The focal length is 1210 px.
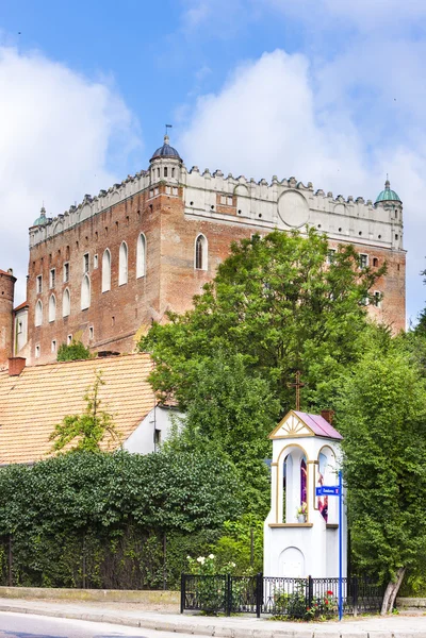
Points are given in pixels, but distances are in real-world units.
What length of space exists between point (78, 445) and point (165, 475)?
7.64m

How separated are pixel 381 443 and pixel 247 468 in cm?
876

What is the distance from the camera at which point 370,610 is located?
2319 centimetres

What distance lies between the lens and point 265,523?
24.0 metres

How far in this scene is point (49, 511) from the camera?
29.0m

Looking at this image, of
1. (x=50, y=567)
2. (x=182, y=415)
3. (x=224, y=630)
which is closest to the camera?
(x=224, y=630)

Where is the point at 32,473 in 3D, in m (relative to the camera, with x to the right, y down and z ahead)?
(-4.43, 3.80, 29.62)

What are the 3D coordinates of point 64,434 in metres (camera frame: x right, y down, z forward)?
(-4.36, 3.39, 35.41)

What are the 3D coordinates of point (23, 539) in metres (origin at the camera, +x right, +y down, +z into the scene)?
(-4.63, 5.41, 29.55)

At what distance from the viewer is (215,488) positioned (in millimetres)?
28062

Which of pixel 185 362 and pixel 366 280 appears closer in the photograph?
pixel 185 362

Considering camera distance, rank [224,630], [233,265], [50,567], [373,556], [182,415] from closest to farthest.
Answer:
[224,630]
[373,556]
[50,567]
[182,415]
[233,265]

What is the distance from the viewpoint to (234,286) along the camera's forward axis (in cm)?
4269

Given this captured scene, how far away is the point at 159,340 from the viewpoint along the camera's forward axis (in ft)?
147

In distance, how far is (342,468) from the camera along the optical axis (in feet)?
79.3

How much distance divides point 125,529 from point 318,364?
11799 millimetres

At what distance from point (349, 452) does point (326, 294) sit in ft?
62.9

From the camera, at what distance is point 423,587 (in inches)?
982

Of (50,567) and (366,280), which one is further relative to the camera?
(366,280)

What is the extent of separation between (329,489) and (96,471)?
326 inches

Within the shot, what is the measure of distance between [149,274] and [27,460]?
43531mm

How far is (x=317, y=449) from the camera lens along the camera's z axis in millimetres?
24016

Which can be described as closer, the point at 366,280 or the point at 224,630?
the point at 224,630
